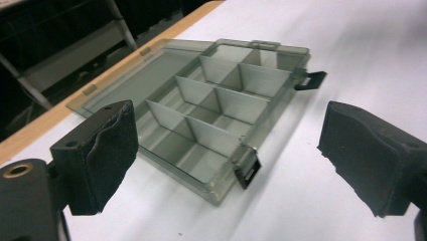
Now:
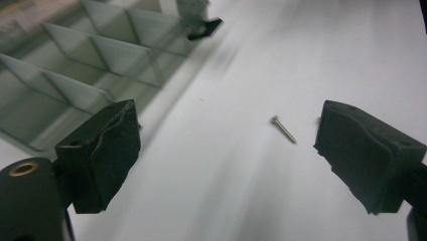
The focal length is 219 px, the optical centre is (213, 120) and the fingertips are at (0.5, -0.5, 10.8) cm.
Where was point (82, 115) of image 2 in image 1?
[203, 151]
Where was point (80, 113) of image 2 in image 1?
[202, 149]
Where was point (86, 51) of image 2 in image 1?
[210, 99]
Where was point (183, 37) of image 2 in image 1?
[290, 88]
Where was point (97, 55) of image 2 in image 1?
[216, 102]
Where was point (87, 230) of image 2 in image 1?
out of view
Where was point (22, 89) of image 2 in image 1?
[154, 125]
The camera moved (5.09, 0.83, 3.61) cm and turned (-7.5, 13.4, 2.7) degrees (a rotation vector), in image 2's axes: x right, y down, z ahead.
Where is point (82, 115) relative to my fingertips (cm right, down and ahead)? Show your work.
Match in image 1: (203, 151)
Lens distortion: small
Without the rotation = (203, 151) rotated by (7.5, -13.4, -2.7) degrees = (151, 124)
Disparity in x = 151 - 82 = 69 px
Pixels from centre = 151 - 213 = -62 px
Depth = (focal length * move right - pixels from centre * move ahead) / disparity = (219 * 5.09 - (-62) * 3.61) / 69 = (1114.71 - (-223.82)) / 69 = 1338.53 / 69 = 19.4 cm
Right of the camera: about -11.8 cm
Down from the camera: about -0.4 cm
Offset = (right, down, depth) - fingertips = (-11.8, -0.4, 19.4) - (0.5, -0.5, 10.8) = (-12.3, 0.1, 8.6) cm
Between the fingers? no
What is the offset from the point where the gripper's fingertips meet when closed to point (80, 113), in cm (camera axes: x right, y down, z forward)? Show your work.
Match in image 1: (202, 149)
Lens distortion: small
Without the rotation = (202, 149) rotated by (7.5, -13.4, -2.7) degrees = (150, 122)
Disparity in x = 150 - 80 = 70 px
Pixels from centre = 150 - 213 = -63 px
Depth = (focal length * move right - pixels from centre * move ahead) / disparity = (219 * 5.09 - (-63) * 3.61) / 70 = (1114.71 - (-227.43)) / 70 = 1342.14 / 70 = 19.2 cm
Right of the camera = (x - centre x) * depth / focal length = (80 - 213) * 19.2 / 219 = -11.7 cm
Down from the camera = (y - centre y) * depth / focal length = (113 - 120) * 19.2 / 219 = -0.6 cm
Offset = (right, down, depth) - fingertips = (-11.7, -0.6, 19.2) - (0.5, -0.5, 10.8) = (-12.2, -0.1, 8.4) cm
Between the fingers? no
